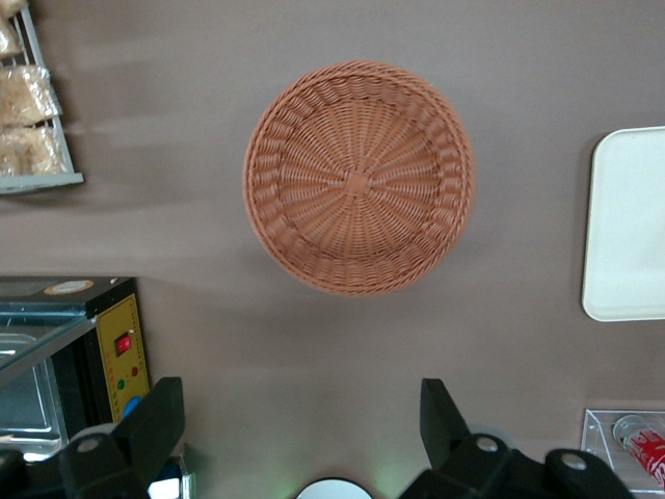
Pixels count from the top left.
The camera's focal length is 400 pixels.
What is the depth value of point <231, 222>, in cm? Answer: That's 59.1 cm.
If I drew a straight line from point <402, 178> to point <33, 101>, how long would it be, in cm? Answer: approx 50.2 cm
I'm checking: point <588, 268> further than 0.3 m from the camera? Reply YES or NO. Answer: YES
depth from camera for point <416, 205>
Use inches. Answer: I'd say 21.7 in.
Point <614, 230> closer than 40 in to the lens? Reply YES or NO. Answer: YES
